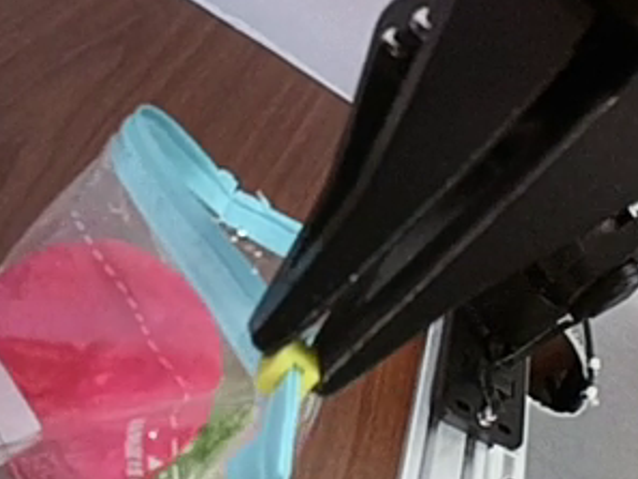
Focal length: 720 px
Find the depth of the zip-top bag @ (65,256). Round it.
roughly 17 centimetres
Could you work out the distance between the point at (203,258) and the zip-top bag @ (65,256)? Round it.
roughly 4 centimetres
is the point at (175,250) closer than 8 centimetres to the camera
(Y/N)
N
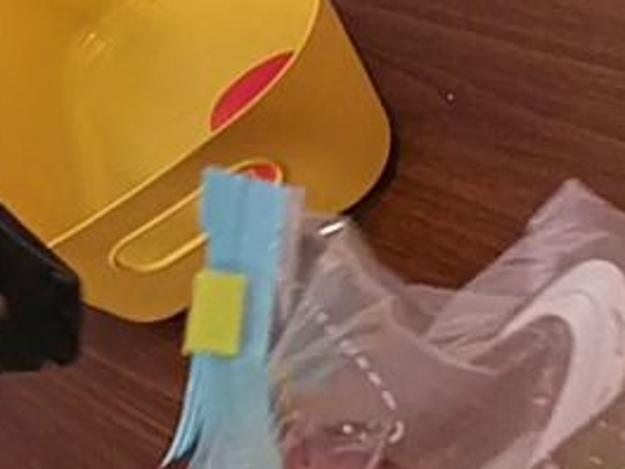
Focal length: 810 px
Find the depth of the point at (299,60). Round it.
roughly 31 centimetres
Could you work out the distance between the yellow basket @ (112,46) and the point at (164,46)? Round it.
roughly 5 centimetres
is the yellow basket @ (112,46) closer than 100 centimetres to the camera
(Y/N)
Y
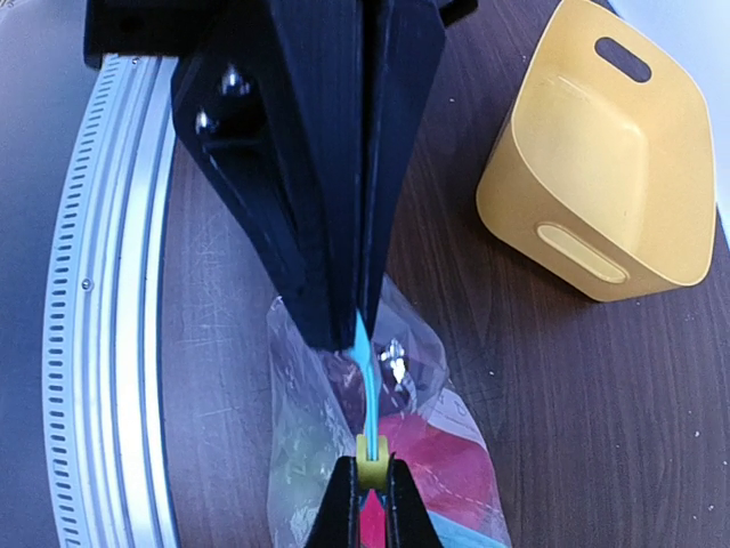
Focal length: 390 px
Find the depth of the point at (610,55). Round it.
roughly 46 centimetres
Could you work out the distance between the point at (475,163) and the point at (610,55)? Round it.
roughly 37 centimetres
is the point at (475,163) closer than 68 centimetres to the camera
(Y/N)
Y
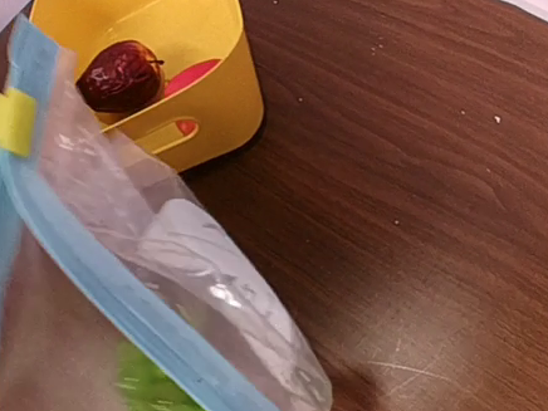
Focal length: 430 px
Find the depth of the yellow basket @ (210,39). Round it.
roughly 45 centimetres
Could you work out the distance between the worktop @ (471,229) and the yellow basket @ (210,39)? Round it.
roughly 33 centimetres
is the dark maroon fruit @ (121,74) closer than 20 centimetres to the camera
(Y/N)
N
